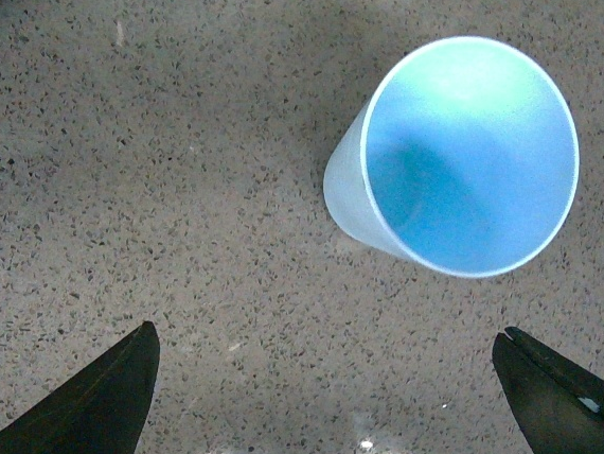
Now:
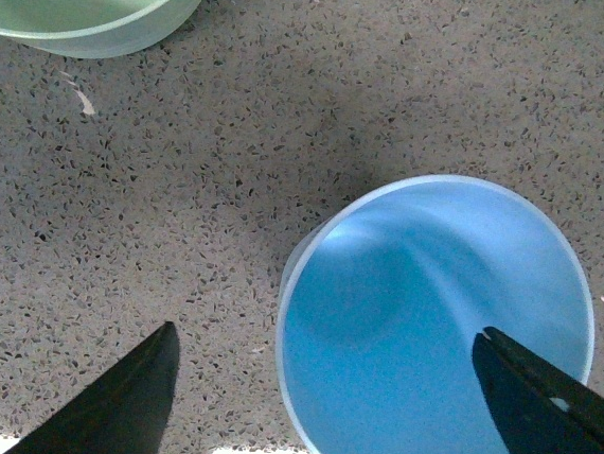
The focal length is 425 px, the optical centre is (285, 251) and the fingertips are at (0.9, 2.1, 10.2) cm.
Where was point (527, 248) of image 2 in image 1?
[522, 110]
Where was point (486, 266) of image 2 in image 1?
[491, 138]
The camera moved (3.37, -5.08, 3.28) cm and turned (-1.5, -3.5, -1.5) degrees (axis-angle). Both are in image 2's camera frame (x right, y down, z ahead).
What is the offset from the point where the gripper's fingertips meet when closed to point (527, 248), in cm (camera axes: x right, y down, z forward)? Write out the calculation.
In image 1: (522, 110)
Lens distortion: small
With the camera's turn undone = (522, 110) rotated by (1.5, 3.5, 1.5) degrees = (564, 99)
Parallax in y = 99 - 248 = -149 px
Pixels from centre = 99 - 251 = -152 px
Depth = (focal length · move down - pixels from centre · move ahead) / parallax = (425 · (-5.08) - (-152) · 3.28) / (-149) = (-2159 - (-498.56)) / (-149) = -1660.44 / (-149) = 11.1 cm
Right of the camera = (x - centre x) · depth / focal length = (527 - 285) · 11.1 / 425 = 6.3 cm
Down from the camera = (y - centre y) · depth / focal length = (248 - 251) · 11.1 / 425 = -0.1 cm
Offset = (right, down, depth) - fingertips = (6.3, -0.1, 11.1) - (0.9, 2.1, 10.2) = (5.4, -2.2, 0.9) cm
If I closed now, would that point be between the fingertips? no
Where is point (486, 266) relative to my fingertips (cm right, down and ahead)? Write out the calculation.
In image 1: (491, 138)
Lens distortion: small
With the camera's turn undone = (491, 138) rotated by (1.5, 3.5, 1.5) degrees = (529, 128)
Parallax in y = 128 - 266 = -138 px
Pixels from centre = 128 - 251 = -123 px
Depth = (focal length · move down - pixels from centre · move ahead) / parallax = (425 · (-5.08) - (-123) · 3.28) / (-138) = (-2159 - (-403.44)) / (-138) = -1755.56 / (-138) = 12.7 cm
Right of the camera = (x - centre x) · depth / focal length = (486 - 285) · 12.7 / 425 = 6.0 cm
Down from the camera = (y - centre y) · depth / focal length = (266 - 251) · 12.7 / 425 = 0.4 cm
Offset = (right, down, depth) - fingertips = (6.0, 0.4, 12.7) - (0.9, 2.1, 10.2) = (5.1, -1.7, 2.5) cm
If I closed now, would that point be between the fingertips? no
